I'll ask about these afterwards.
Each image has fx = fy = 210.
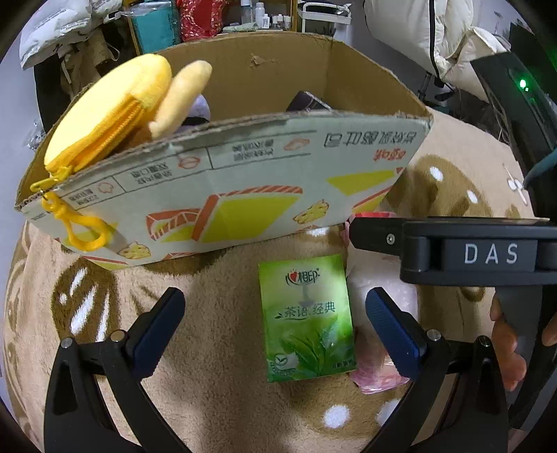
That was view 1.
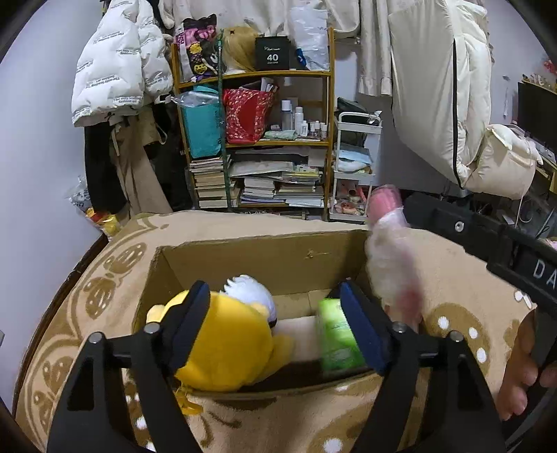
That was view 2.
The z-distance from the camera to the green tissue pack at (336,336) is 6.4 inches.
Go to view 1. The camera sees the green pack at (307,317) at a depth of 4.5 inches.
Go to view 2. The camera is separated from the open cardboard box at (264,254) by 9.2 inches.
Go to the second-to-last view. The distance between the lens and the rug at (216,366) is 4.8 inches.
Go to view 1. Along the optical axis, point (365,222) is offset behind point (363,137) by 1.1 inches.
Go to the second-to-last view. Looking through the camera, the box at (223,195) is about 4.0 inches away.
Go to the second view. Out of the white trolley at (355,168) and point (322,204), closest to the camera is the white trolley at (355,168).
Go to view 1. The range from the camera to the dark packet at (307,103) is 7.0 inches.
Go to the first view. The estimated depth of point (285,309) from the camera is 4.6 inches.
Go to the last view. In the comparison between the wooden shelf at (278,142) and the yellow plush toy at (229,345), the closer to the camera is the yellow plush toy.
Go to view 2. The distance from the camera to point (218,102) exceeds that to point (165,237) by 14.0 inches.
